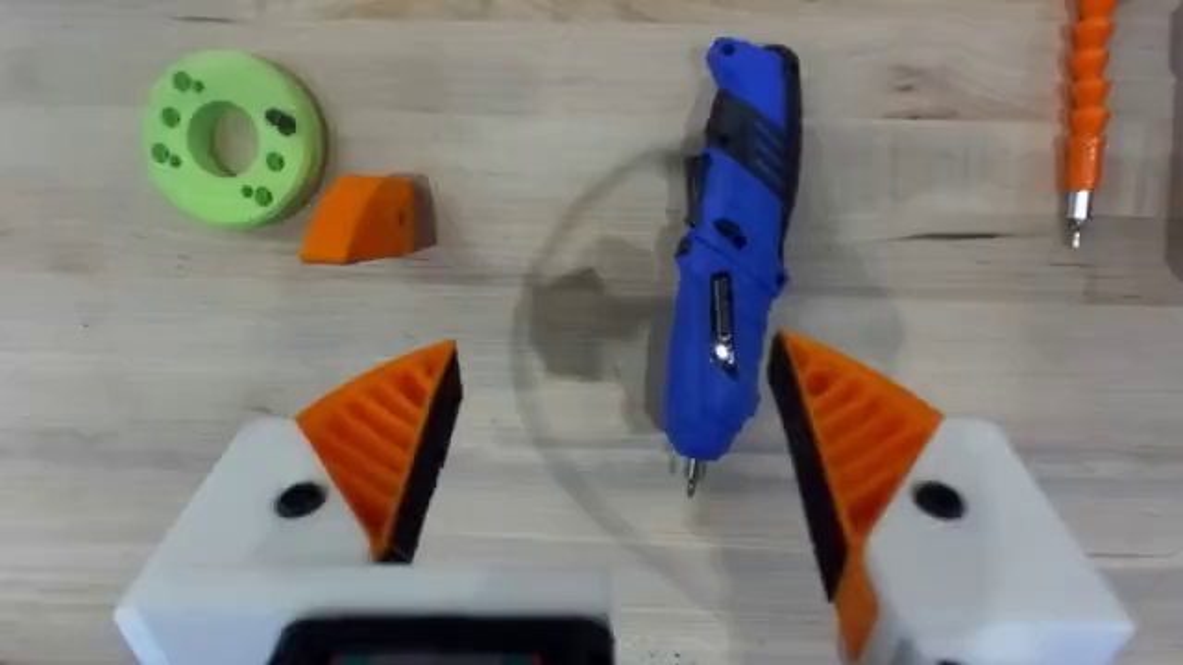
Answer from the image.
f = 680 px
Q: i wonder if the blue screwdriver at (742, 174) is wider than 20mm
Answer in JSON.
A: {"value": true}
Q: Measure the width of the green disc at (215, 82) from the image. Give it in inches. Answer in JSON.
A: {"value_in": 3.6}
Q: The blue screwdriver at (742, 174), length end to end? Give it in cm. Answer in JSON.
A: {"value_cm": 20.1}
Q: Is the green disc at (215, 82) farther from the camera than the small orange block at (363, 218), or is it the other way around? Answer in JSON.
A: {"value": "green disc"}
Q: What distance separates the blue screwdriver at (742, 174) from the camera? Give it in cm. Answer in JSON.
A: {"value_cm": 31.6}
